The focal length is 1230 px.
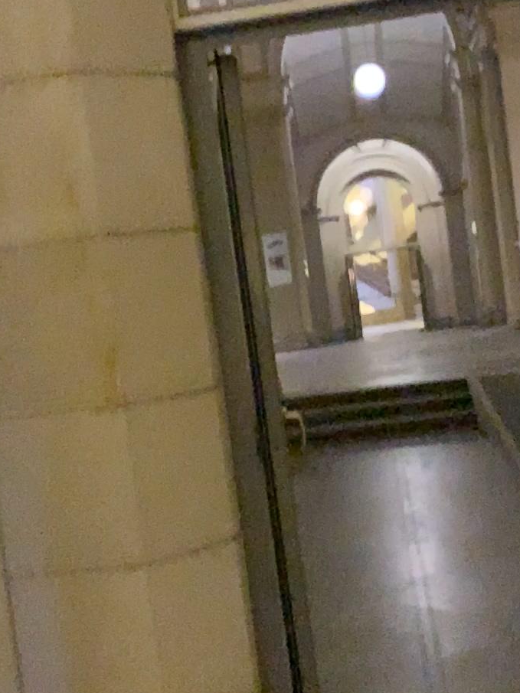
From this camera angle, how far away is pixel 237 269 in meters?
3.35

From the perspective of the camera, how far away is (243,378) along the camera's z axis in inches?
132

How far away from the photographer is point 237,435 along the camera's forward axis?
3.29 meters

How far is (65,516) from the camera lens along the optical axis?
2959 mm

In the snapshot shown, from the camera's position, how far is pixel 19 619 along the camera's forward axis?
2.93m

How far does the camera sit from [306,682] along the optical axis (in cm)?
422

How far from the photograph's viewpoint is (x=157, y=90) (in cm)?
309

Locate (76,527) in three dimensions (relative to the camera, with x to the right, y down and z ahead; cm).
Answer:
(-44, 44, 296)

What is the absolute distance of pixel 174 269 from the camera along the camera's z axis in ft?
10.2

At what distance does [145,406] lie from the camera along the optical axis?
302 cm
